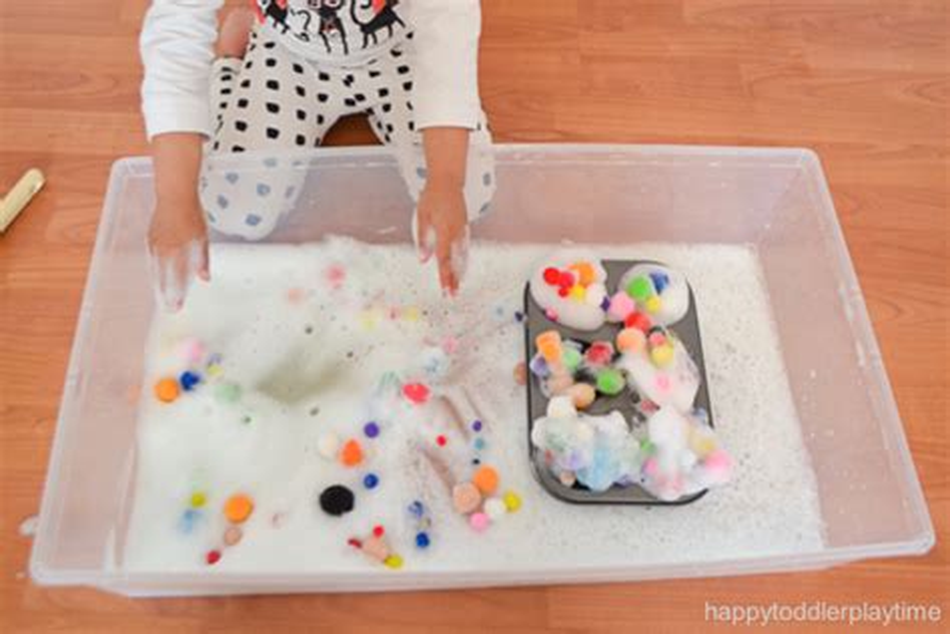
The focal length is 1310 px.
**Question:** How long is the clear plastic bin in actual size?
**Answer:** 2.7 ft

**Question:** Wider than 0.27 ft? I mean the black muffin tin.
**Answer:** Yes

**Question:** Distance from the black muffin tin located at (604,402) to the clear plastic bin located at (528,209)?
**Answer:** 0.8 ft

